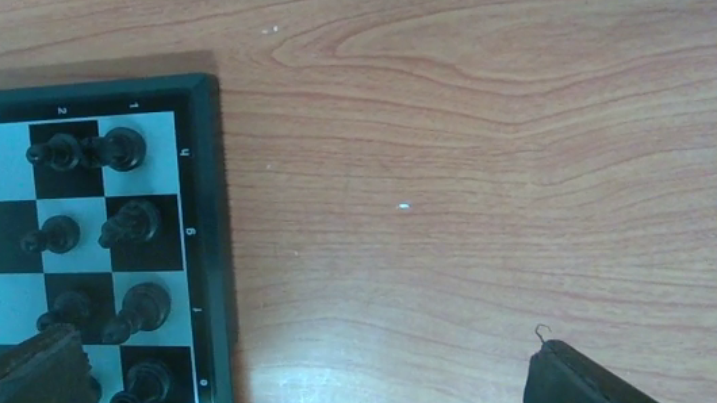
Please say if the black pawn at (146, 306) is on the left or right of the tool.
Left.
Depth to the black pawn at (146, 306), please. Give it in meters. No need to be exact.
0.21m.
